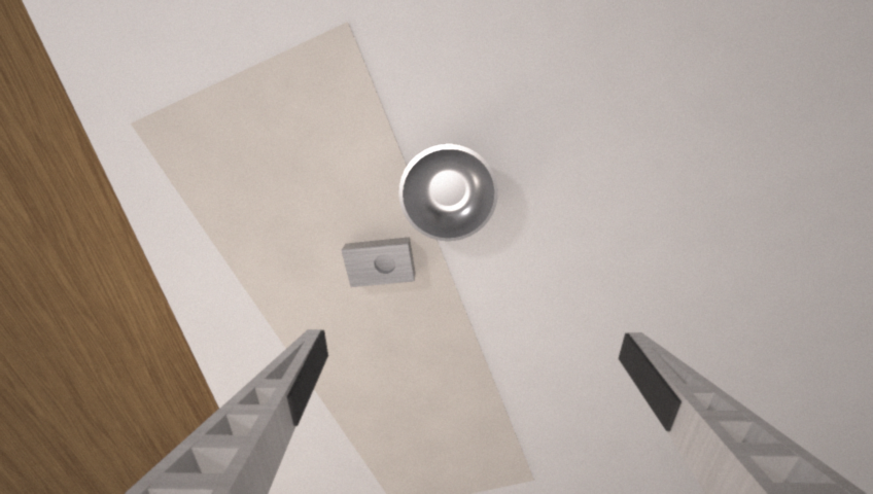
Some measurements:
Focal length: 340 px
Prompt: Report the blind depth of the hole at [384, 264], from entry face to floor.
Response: 0.6 cm

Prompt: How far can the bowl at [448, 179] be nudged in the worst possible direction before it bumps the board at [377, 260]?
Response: 2.2 cm

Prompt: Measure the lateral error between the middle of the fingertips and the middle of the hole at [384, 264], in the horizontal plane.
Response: 9.3 cm

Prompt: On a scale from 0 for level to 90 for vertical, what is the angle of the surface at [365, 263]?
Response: 0 deg

